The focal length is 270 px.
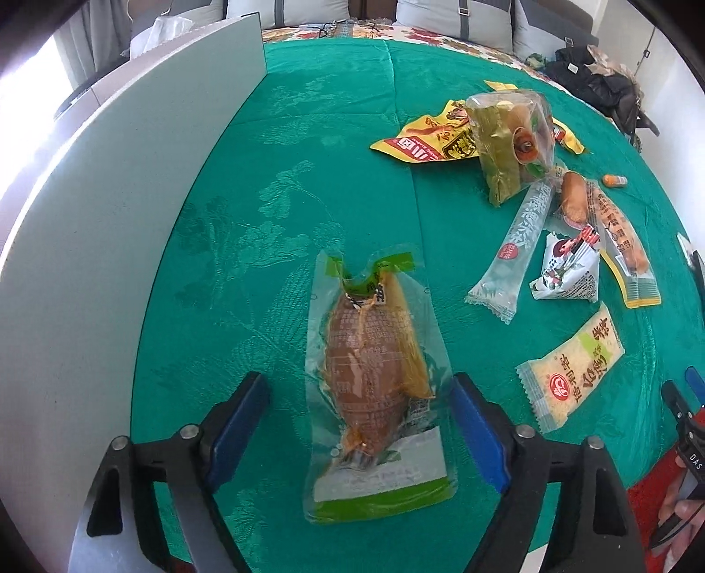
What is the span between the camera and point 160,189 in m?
0.127

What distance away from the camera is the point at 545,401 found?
105mm

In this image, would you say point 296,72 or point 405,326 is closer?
point 405,326

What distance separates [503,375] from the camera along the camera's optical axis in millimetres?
123

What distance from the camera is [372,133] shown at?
7.49 inches

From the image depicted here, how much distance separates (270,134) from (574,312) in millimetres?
269

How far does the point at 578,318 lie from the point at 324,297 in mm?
165

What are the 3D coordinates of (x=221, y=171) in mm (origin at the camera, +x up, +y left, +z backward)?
(100, 102, -171)

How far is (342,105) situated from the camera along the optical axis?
0.688 ft

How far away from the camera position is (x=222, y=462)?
0.064 metres

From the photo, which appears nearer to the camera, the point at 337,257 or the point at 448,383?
the point at 448,383

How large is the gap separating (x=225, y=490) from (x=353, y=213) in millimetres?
168

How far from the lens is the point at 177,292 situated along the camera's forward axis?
13.5cm

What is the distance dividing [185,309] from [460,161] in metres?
0.217

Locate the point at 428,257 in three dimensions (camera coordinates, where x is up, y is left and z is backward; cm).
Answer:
(2.6, -4.0, -14.7)

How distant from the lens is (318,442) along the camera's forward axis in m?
0.110
